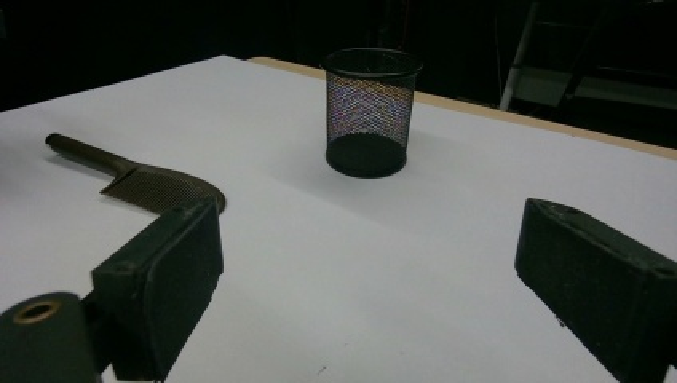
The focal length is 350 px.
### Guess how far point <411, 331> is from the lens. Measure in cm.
Depth: 20.3 centimetres.

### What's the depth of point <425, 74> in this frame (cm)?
Looks like 194.4 centimetres.

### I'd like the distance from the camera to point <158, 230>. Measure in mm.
About 74 millimetres from the camera.

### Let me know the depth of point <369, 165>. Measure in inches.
Looks like 12.7 inches.

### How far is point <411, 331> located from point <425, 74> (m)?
I'd say 1.944 metres.

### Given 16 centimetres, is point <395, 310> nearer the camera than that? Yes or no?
no

